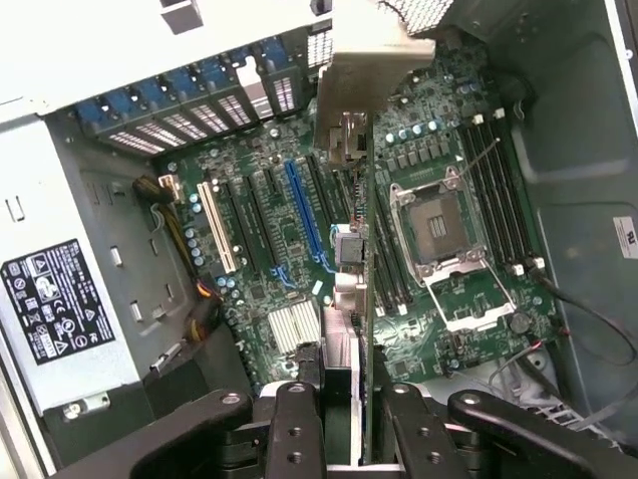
Give me the range from the camera to the gpu at (365, 89).

0.108 m

Give me the range from the camera to point (492, 94).

0.369 m

Give me the range from the camera to point (256, 213).

0.366 m

